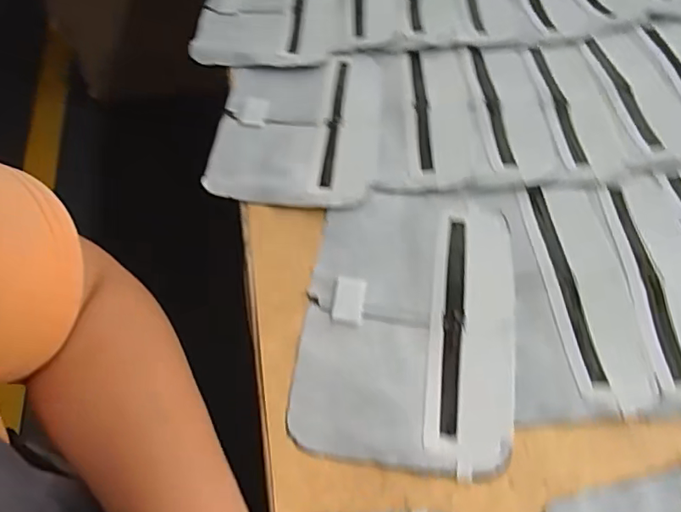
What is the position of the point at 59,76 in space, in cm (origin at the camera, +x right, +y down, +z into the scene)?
(-74.9, -47.8, 142.0)

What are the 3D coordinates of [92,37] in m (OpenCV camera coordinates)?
(-0.609, -0.536, 1.308)

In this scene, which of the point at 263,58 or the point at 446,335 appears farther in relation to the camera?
the point at 263,58

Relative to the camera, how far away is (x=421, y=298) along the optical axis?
0.349m

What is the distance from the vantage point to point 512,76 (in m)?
0.471

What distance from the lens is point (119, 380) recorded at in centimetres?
27.2

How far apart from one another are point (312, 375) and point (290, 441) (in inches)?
1.52

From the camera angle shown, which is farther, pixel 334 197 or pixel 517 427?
pixel 334 197

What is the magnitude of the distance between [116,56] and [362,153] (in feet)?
3.778

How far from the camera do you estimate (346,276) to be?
35.8 cm

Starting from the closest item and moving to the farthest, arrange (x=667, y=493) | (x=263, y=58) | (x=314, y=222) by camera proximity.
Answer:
(x=667, y=493)
(x=314, y=222)
(x=263, y=58)

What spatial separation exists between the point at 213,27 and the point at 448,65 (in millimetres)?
225

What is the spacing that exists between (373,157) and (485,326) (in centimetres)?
15.8

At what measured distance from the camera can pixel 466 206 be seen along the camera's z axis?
1.293ft

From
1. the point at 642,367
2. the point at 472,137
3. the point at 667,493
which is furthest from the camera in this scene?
the point at 472,137

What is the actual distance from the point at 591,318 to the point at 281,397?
0.205 meters

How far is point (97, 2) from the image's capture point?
4.051 ft

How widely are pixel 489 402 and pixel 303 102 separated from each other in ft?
0.915

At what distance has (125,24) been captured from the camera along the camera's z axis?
126.3 centimetres

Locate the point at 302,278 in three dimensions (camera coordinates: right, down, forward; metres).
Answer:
(-0.025, 0.015, 0.358)

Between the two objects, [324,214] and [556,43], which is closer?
[324,214]

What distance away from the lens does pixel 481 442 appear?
0.986 feet

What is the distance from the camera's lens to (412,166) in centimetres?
41.1
